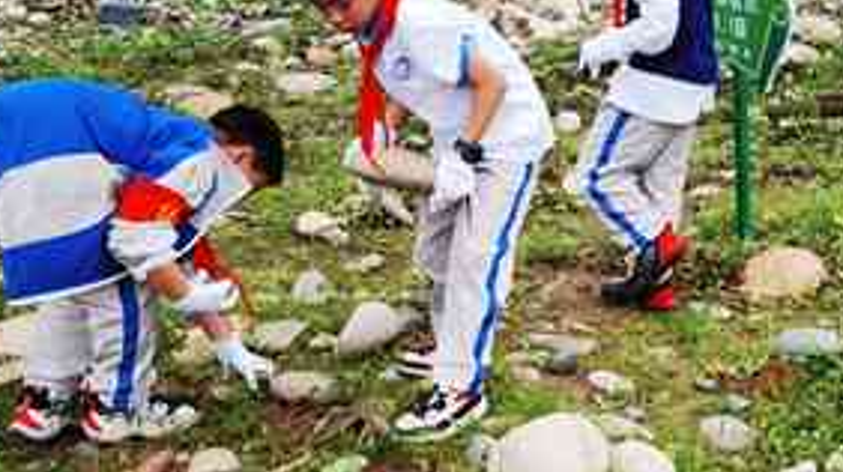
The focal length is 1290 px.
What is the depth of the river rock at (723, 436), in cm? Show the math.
Endpoints: (698, 433), (755, 433)
Actual span ~ 15.0 cm
Apparent span = 755 - 698 = 57 px
Depth = focal length * actual span / apparent span = 1290 * 15.0 / 57 = 339.5 cm
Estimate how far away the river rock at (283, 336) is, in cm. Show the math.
Endpoints: (252, 337), (306, 331)
Actual span ~ 17.1 cm
Apparent span = sqrt((306 - 252)**2 + (337 - 331)**2) = 54 px
Depth = focal length * actual span / apparent span = 1290 * 17.1 / 54 = 408.5 cm
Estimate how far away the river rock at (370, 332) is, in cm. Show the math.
Endpoints: (336, 352), (415, 313)
Actual span ~ 27.5 cm
Apparent span = sqrt((415 - 336)**2 + (352 - 313)**2) = 88 px
Depth = focal length * actual span / apparent span = 1290 * 27.5 / 88 = 403.1 cm
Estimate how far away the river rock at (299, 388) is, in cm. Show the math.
Endpoints: (269, 385), (338, 388)
Actual span ~ 20.0 cm
Apparent span = sqrt((338 - 269)**2 + (388 - 385)**2) = 69 px
Depth = focal length * actual span / apparent span = 1290 * 20.0 / 69 = 373.9 cm
